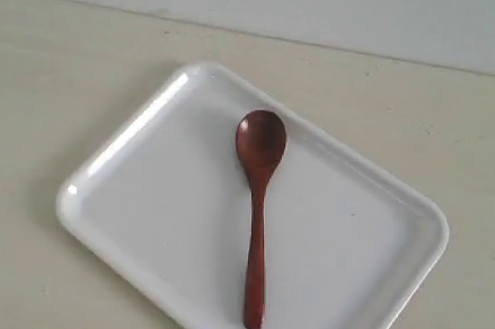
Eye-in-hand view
Query: How about the tray, does it exceed 170 mm across? Format: JSON
Result: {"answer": true}
Query: depth from camera for the tray
In mm, please. Format: JSON
Result: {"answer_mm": 440}
